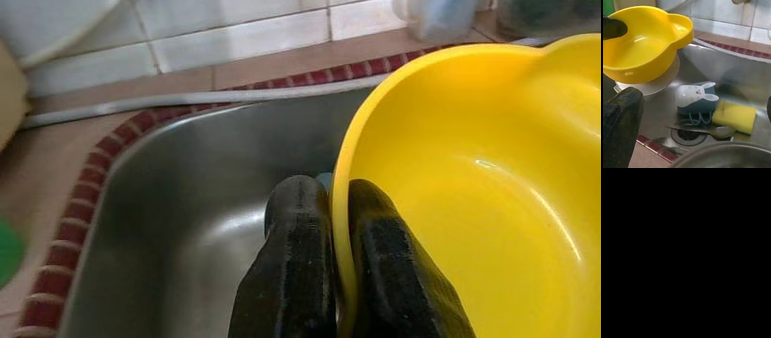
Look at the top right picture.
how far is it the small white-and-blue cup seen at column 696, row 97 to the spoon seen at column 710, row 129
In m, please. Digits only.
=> 0.083
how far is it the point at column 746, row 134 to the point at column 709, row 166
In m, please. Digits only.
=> 0.297
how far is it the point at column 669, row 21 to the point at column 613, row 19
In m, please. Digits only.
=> 0.074
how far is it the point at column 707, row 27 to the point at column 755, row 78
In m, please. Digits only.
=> 0.222
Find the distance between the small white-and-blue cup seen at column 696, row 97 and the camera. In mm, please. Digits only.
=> 456
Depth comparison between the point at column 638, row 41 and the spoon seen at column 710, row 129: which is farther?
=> spoon seen at column 710, row 129
